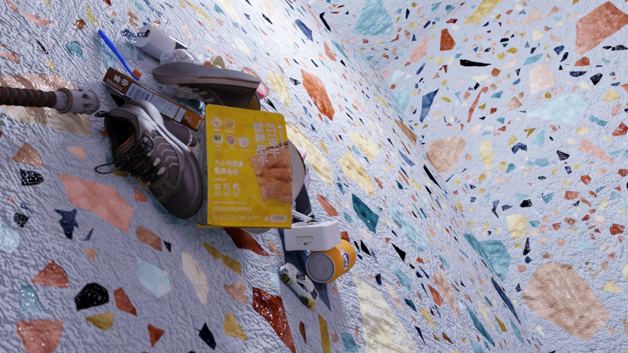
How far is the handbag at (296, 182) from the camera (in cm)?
107.3
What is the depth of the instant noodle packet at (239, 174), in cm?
98.7
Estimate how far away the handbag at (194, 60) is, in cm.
124.2
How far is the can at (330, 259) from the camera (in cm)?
123.4
